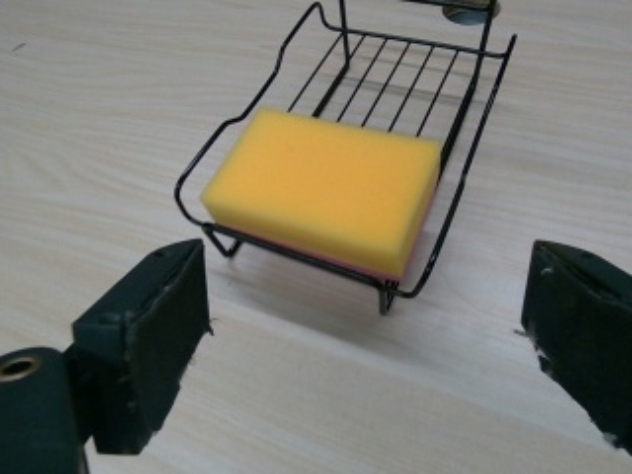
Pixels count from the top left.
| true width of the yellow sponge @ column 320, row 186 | 7 cm |
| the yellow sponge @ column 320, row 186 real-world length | 11 cm |
